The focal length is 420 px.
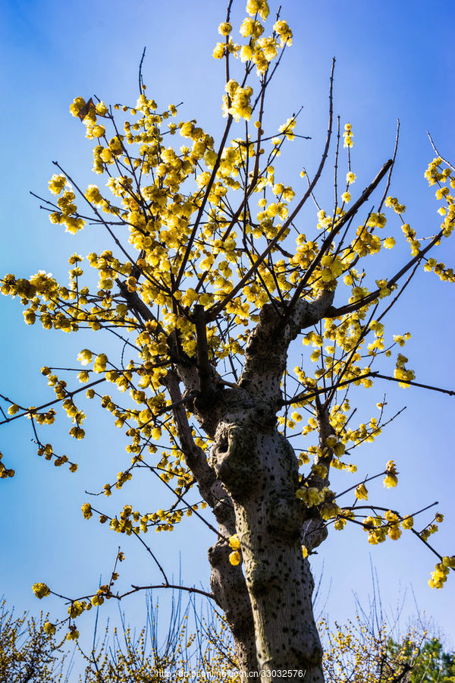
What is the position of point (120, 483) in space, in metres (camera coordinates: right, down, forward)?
(-0.90, 1.19, 3.56)

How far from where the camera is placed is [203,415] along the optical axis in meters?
3.12

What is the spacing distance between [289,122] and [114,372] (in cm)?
229

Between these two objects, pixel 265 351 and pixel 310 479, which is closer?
pixel 310 479

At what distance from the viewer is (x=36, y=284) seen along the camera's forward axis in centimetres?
309

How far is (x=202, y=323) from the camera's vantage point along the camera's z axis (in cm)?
246

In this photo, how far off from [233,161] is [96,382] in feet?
6.28

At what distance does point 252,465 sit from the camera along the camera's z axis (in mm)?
2445

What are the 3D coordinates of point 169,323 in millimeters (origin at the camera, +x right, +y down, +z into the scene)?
(-410, -126, 2996)

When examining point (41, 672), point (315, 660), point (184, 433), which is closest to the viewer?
point (315, 660)

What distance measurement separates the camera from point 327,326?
167 inches

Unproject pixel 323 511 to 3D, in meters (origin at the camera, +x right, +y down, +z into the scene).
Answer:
(0.50, 0.90, 2.23)

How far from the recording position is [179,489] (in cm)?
471

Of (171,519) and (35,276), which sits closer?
(35,276)

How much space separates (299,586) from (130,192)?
2.59 metres

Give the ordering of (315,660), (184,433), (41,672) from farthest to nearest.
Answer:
(41,672) > (184,433) > (315,660)

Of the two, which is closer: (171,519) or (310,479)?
(310,479)

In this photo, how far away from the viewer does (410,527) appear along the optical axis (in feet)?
7.78

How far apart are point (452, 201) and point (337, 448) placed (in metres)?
2.74

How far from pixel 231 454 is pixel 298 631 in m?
0.90

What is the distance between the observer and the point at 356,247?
3.12 metres

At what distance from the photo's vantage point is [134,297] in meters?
4.32

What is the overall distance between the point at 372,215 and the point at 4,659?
15510 millimetres
